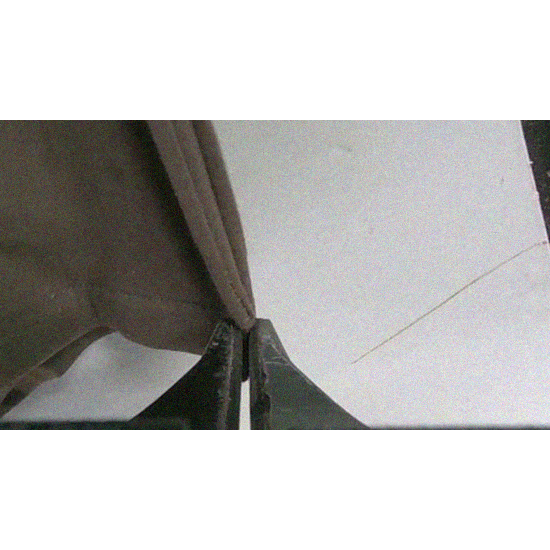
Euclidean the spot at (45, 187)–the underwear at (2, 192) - 15 millimetres.
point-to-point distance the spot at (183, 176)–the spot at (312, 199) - 42 millimetres.
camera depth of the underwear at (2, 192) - 172 millimetres.
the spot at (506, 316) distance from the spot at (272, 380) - 115 millimetres.
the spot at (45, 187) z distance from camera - 172 millimetres.
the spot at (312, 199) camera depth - 170 millimetres.
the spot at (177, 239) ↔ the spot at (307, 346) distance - 62 millimetres.
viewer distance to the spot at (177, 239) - 169 millimetres.
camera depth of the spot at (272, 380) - 98 millimetres.
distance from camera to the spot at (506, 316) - 181 millimetres.
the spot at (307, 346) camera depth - 192 millimetres.
